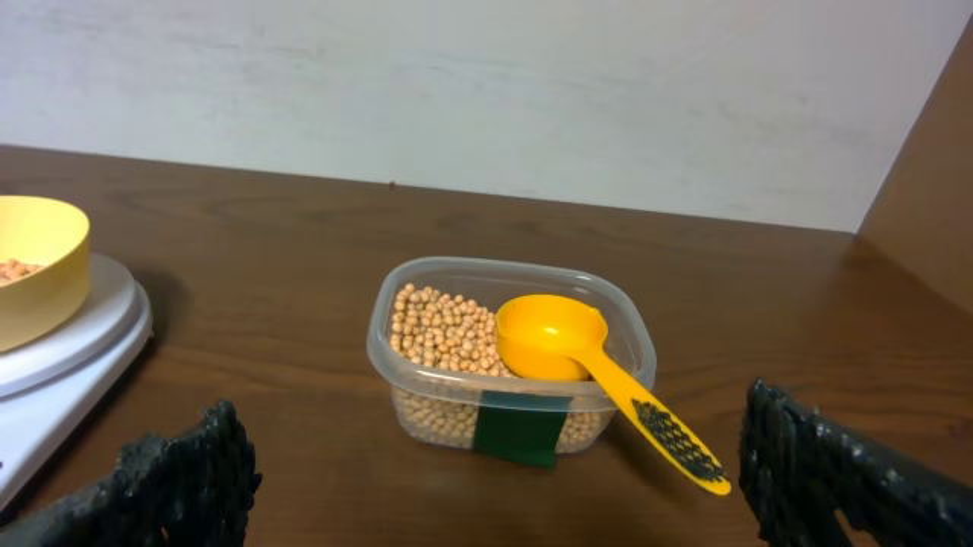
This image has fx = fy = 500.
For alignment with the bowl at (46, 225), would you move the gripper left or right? left
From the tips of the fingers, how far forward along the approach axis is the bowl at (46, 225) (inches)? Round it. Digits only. 9
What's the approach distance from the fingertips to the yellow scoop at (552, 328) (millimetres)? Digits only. 183
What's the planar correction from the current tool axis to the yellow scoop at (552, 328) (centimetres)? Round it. 4 to the right, then 8 down
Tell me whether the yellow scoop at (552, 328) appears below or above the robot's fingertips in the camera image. above
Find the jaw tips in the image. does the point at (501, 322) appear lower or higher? higher
